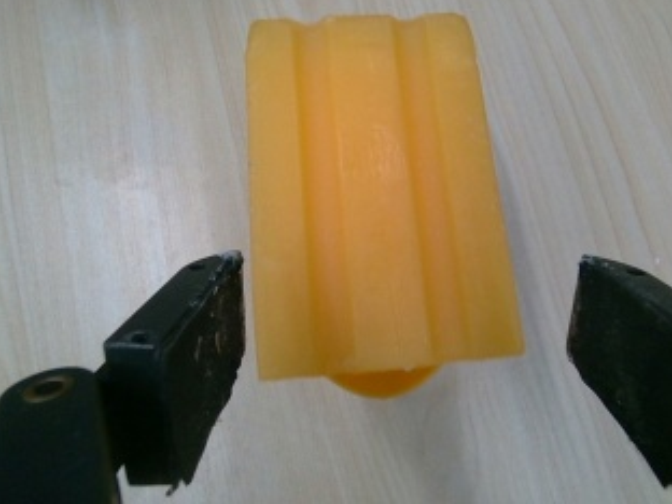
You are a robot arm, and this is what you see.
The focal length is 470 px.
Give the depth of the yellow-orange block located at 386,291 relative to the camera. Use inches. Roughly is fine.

Looks like 5 inches.

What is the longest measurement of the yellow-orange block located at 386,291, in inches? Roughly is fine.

Roughly 5 inches at its longest.

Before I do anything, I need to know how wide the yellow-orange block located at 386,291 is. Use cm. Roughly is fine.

Probably around 7 centimetres.

